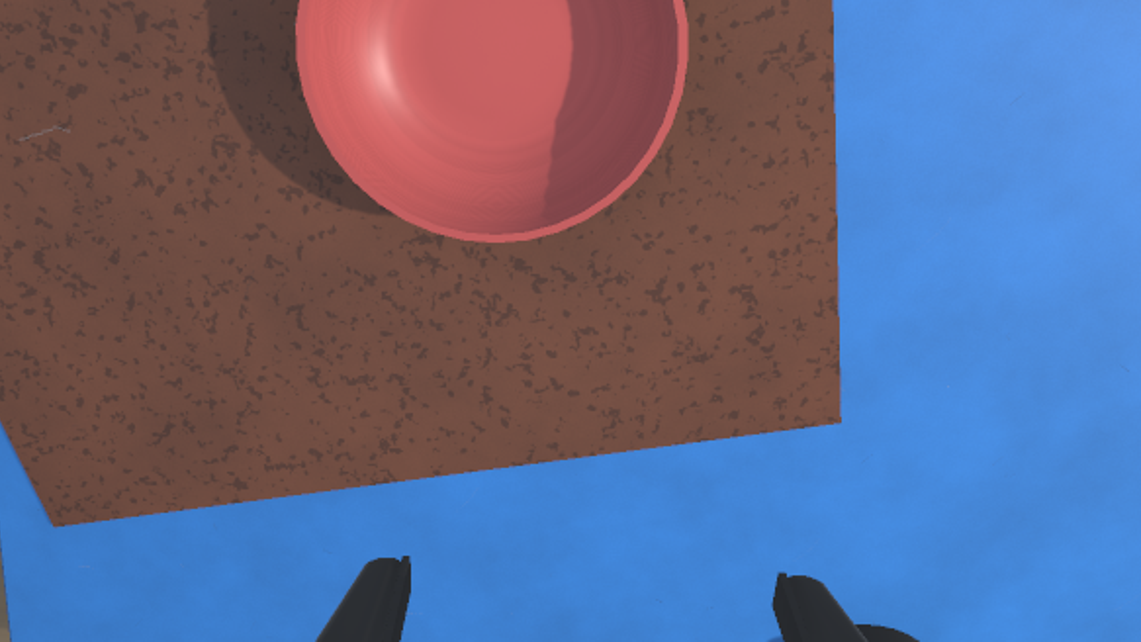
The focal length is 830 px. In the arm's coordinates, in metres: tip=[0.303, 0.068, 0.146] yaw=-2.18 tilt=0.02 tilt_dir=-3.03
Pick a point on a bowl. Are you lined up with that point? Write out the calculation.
Bowl: at (492, 73)
Spot straight below the gripper: (561, 203)
Error right in the image ≈ -0.026 m
Error up in the image ≈ 0.041 m
Image right, in the arm's axes = (cos(yaw), sin(yaw)) = (cos(-2.18), sin(-2.18)) = (-0.572, -0.820)
Image up, in the arm's axes = (-sin(yaw), cos(yaw)) = (0.820, -0.572)
Move = error right × image right + error up × image up = -0.026 × (-0.572, -0.820) + 0.041 × (0.820, -0.572) = (0.048, -0.002) m
Target = tip + move = (0.303, 0.068) + (0.048, -0.002) = (0.351, 0.066) m
Distance to move = √(0.048² + (-0.002)²) = 0.048 m
Lined up (within 0.02 m)? 0.048 ≥ 0.02, so no
